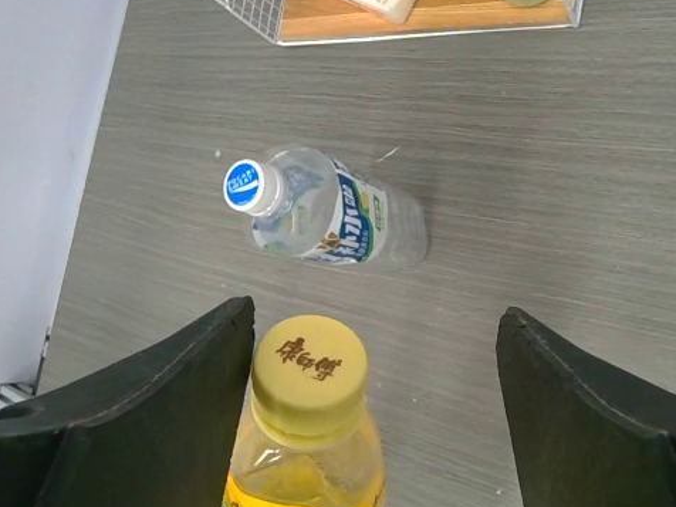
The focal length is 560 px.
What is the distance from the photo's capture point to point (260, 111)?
0.58 metres

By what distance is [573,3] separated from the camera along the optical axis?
1.315ft

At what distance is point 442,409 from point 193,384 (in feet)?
1.22

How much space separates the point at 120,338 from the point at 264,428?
0.57 metres

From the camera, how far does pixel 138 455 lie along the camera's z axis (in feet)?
0.28

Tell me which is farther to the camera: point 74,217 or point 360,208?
point 74,217

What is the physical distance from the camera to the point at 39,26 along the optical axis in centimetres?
70.0

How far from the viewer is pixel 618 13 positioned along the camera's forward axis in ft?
1.32

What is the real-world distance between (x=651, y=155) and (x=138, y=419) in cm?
40.2

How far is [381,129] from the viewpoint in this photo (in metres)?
0.50

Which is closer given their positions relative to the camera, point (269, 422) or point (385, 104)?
point (269, 422)

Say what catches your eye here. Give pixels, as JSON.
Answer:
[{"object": "blue-label clear bottle", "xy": [338, 226]}]

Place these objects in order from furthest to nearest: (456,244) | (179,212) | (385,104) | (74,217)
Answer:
(74,217)
(179,212)
(385,104)
(456,244)

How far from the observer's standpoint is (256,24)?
1.787 ft

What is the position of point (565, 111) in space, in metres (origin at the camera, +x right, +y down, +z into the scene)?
(0.177, -0.110, 0.416)

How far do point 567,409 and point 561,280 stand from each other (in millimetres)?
341

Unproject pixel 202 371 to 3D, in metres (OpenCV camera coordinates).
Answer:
(-0.026, 0.023, 0.111)

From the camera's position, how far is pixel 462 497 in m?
0.43
